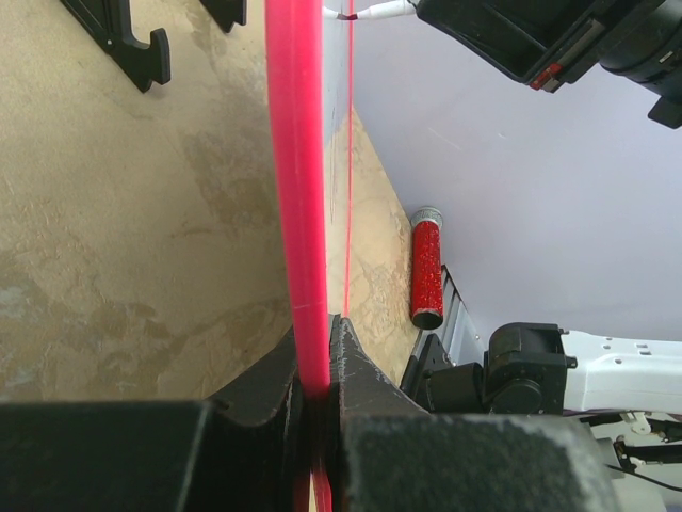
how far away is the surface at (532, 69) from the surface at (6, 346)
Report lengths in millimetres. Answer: roughly 303 millimetres
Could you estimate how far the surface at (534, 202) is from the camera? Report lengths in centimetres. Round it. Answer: roughly 63 centimetres
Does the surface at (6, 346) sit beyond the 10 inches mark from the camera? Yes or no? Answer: no
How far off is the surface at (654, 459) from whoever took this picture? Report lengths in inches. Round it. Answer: roughly 45 inches
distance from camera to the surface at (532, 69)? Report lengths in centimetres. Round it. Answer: roughly 25 centimetres
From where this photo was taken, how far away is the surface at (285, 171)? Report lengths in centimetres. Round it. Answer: roughly 6 centimetres
